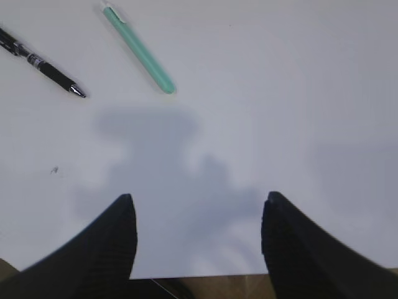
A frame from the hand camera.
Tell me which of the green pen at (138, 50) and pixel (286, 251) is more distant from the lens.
the green pen at (138, 50)

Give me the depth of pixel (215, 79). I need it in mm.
roughly 310 mm

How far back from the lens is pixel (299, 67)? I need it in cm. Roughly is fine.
roughly 31 cm

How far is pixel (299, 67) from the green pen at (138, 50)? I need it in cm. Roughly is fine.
roughly 16 cm

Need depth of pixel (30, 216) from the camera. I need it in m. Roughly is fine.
roughly 0.28 m

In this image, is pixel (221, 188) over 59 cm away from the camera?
no

